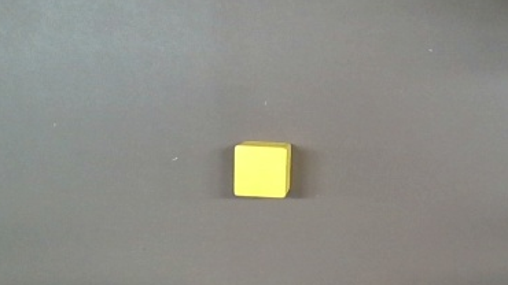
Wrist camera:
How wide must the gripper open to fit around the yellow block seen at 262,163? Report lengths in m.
The real-world width of the yellow block seen at 262,163 is close to 0.053 m.

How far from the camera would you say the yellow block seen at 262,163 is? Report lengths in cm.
Looking through the camera, the yellow block seen at 262,163 is about 51.1 cm away.

